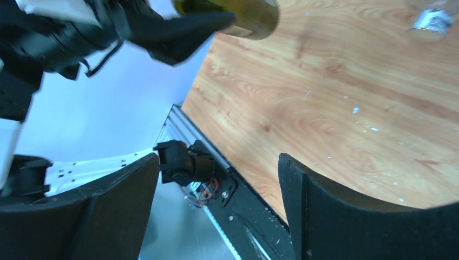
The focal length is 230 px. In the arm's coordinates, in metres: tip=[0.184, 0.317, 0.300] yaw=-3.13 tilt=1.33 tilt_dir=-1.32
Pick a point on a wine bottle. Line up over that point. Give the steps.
Wine bottle: at (254, 26)
Going straight down, the gripper lands at: (362, 191)
Offset right in the picture ≈ -0.051 m
Offset up in the picture ≈ 0.226 m
Picture right, in the arm's axes = (cos(yaw), sin(yaw)) = (cos(-3.13), sin(-3.13)) = (-1.000, -0.012)
Picture up, in the arm's axes = (-sin(yaw), cos(yaw)) = (0.012, -1.000)
Move = offset right × picture right + offset up × picture up = -0.051 × (-1.000, -0.012) + 0.226 × (0.012, -1.000) = (0.054, -0.225) m
Goal = tip + move = (0.184, 0.317) + (0.054, -0.225) = (0.238, 0.092) m
Distance to move = √(0.054² + (-0.225)²) = 0.231 m
Lined up already (within 0.02 m)? 0.231 ≥ 0.02, so no
